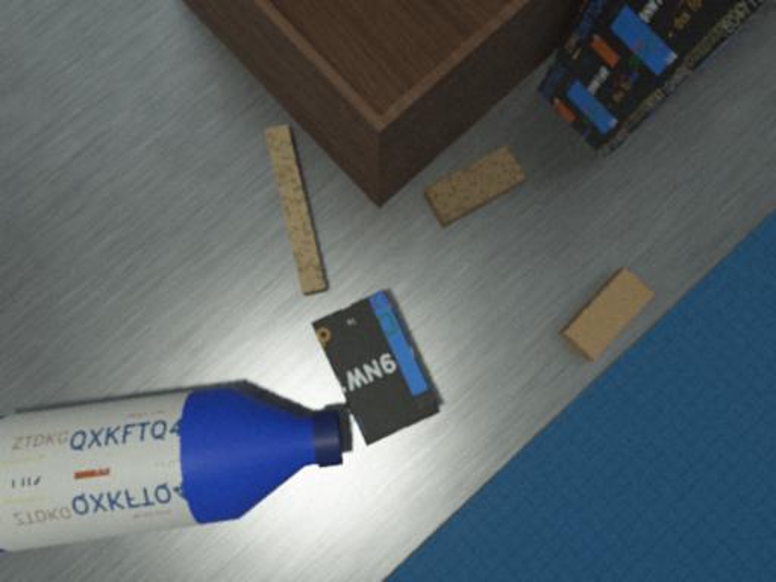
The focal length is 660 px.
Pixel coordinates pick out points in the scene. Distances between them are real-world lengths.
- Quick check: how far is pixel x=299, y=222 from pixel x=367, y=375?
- 0.101 meters
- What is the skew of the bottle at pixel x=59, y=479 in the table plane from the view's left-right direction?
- 7°
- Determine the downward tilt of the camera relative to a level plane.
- 82°
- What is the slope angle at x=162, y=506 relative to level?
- 35°
